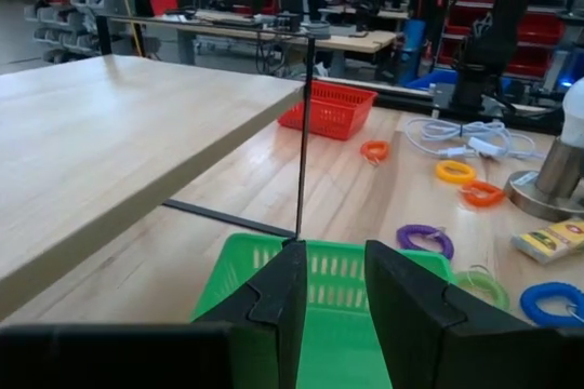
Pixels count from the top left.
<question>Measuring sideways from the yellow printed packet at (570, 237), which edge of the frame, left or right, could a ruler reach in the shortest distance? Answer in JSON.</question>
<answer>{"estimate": "right"}</answer>
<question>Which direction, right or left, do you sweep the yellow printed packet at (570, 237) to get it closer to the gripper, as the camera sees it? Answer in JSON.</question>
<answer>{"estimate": "left"}</answer>
